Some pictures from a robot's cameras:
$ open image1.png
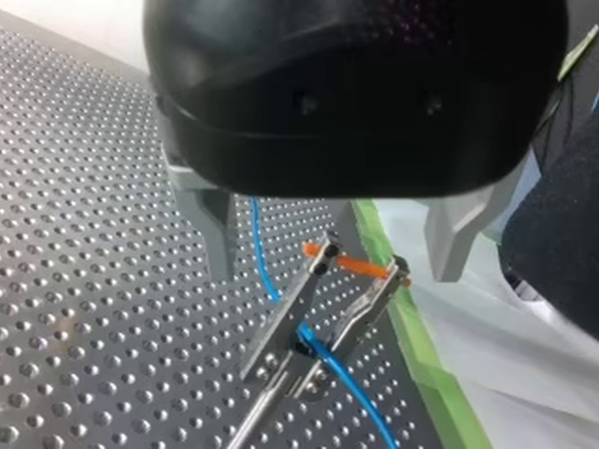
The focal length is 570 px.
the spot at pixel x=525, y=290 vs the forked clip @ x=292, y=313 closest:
The forked clip @ x=292, y=313
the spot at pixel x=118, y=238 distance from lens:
16.5 in
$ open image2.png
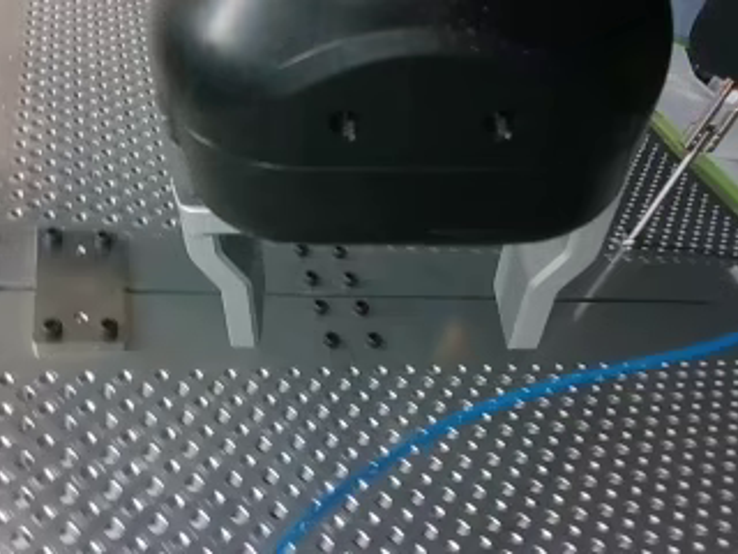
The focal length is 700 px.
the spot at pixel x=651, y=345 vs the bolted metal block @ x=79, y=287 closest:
The bolted metal block @ x=79, y=287
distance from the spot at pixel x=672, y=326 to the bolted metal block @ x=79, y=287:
18.2 in
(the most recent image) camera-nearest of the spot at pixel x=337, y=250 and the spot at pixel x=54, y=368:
The spot at pixel x=54, y=368
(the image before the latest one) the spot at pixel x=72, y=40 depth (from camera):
30.7 in
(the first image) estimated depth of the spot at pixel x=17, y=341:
11.7 in
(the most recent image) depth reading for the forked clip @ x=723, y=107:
23.6 in
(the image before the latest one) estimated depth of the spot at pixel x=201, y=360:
13.8 in
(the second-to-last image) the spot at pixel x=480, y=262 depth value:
33.0 in
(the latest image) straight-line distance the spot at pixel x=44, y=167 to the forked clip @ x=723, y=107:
21.1 in
